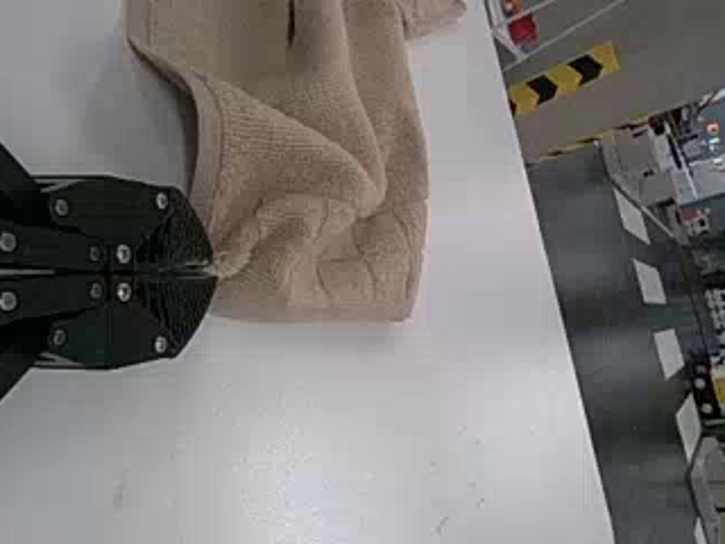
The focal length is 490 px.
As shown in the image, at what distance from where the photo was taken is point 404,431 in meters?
0.301

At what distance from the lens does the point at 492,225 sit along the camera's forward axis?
1.554ft

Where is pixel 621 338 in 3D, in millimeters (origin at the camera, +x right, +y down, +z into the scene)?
(2290, 590, 4268)

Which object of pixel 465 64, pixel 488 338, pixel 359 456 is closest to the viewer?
pixel 359 456

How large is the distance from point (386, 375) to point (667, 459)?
5186mm

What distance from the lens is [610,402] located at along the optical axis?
138.17 inches

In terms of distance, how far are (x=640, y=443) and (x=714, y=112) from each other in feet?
33.011

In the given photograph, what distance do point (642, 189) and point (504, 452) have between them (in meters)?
8.170

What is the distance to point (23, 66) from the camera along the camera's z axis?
8.09 inches

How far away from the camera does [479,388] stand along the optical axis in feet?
1.234

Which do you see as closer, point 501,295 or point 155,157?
point 155,157

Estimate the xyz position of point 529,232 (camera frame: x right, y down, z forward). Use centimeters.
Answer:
(18.6, -4.4, 54.3)

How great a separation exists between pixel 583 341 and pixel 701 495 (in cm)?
337.5

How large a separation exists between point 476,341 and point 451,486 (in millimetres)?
118

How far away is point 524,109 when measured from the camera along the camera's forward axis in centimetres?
223.5

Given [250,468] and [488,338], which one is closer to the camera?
[250,468]

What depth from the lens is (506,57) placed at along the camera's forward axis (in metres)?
2.181

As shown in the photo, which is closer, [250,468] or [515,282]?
[250,468]

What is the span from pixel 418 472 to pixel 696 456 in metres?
6.781

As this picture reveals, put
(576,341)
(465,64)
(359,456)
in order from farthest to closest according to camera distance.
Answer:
(576,341) → (465,64) → (359,456)

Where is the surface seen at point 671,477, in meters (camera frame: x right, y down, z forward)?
(2.801, 1.858, 4.354)

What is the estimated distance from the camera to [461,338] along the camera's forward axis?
376 mm

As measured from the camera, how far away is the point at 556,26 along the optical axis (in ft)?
6.743
